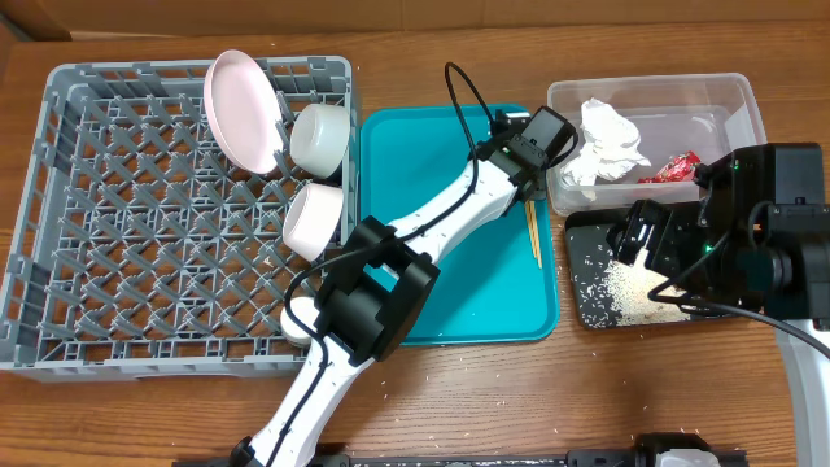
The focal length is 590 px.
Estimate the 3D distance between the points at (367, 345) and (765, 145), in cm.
38.6
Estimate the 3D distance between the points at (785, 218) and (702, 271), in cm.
9.9
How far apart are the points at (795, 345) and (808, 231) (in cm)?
8.1
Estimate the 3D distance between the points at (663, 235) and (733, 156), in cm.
10.1
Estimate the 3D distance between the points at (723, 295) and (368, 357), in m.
0.355
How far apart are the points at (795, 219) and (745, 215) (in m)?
0.046
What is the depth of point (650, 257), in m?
0.573
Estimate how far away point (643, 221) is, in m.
0.587
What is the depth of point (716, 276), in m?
0.524
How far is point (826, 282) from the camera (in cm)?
39.6
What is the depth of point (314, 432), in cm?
66.4
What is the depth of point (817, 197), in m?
0.455
